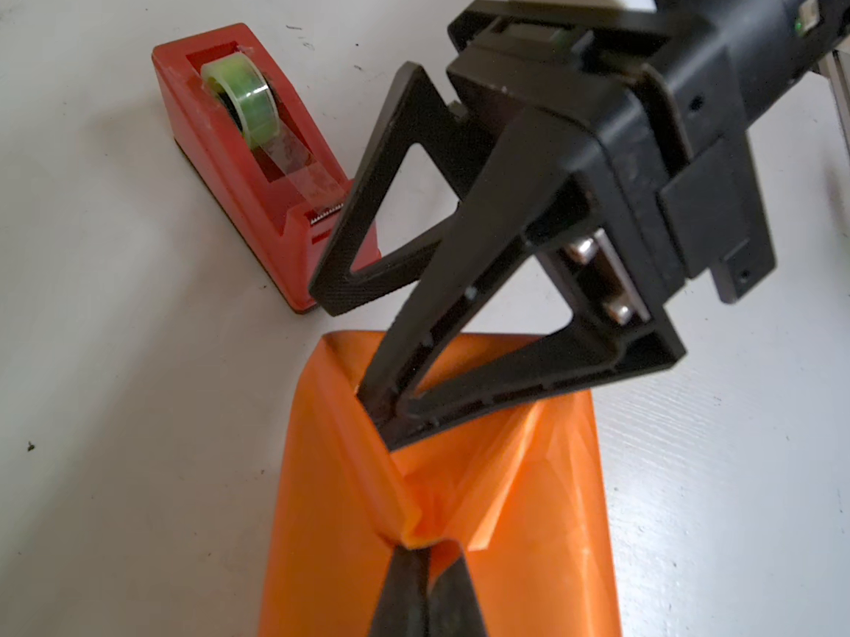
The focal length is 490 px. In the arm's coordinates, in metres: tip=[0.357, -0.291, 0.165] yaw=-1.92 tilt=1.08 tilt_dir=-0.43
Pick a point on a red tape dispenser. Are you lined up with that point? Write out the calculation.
Red tape dispenser: at (253, 155)
Going straight down, the gripper lands at: (379, 621)
Offset right in the picture ≈ -0.080 m
Offset up in the picture ≈ 0.192 m
Picture right, in the arm's axes = (cos(yaw), sin(yaw)) = (cos(-1.92), sin(-1.92)) = (-0.342, -0.940)
Picture up, in the arm's axes = (-sin(yaw), cos(yaw)) = (0.940, -0.342)
Move = offset right * picture right + offset up * picture up = -0.080 * (-0.342, -0.940) + 0.192 * (0.940, -0.342) = (0.208, 0.010) m
New position = tip + move = (0.357, -0.291) + (0.208, 0.010) = (0.565, -0.281) m
Distance to move = sqrt(0.208^2 + 0.010^2) = 0.208 m
Lined up (within 0.02 m)? 0.208 >= 0.02, so no
